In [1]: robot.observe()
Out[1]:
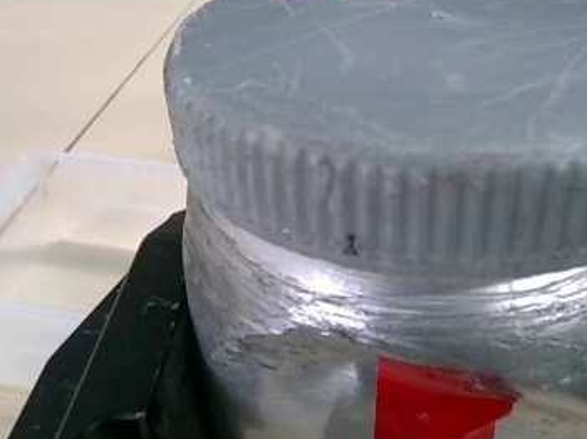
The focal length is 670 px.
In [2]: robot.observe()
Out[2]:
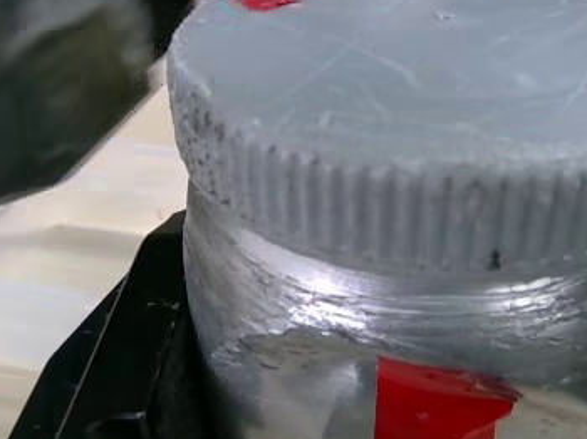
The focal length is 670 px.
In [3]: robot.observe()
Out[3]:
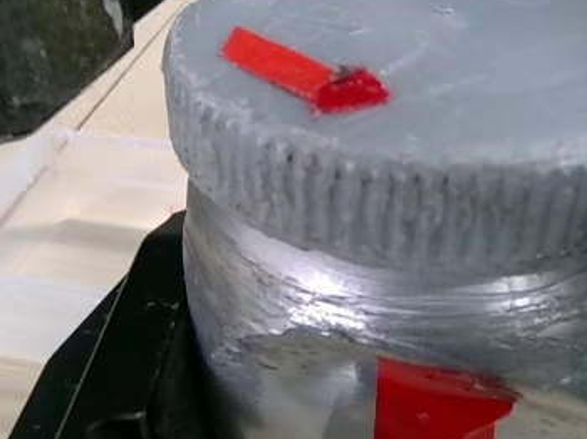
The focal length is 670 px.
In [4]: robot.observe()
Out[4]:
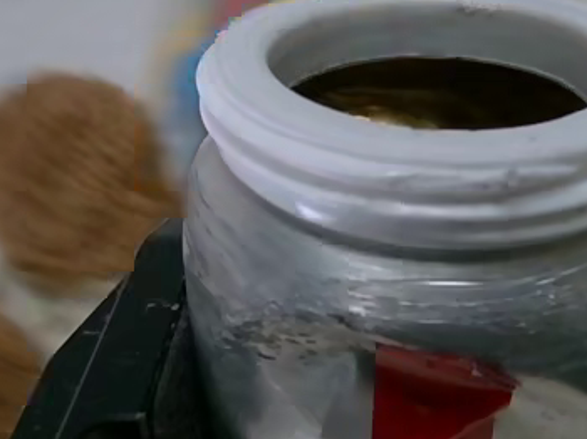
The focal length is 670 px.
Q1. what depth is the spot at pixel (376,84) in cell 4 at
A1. 0.072 m

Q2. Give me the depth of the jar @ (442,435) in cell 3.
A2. 0.058 m

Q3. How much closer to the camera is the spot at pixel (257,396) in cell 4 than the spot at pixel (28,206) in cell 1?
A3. 0.278 m

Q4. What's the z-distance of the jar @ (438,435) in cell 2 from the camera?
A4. 0.059 m

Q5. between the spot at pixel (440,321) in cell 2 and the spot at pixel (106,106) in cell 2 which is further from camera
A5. the spot at pixel (106,106) in cell 2

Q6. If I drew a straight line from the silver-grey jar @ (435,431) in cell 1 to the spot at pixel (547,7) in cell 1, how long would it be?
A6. 0.043 m

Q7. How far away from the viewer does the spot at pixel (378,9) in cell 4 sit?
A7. 0.070 m

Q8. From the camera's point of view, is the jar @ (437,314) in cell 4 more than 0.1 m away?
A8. nope

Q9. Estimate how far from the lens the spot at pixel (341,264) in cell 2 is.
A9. 0.054 m

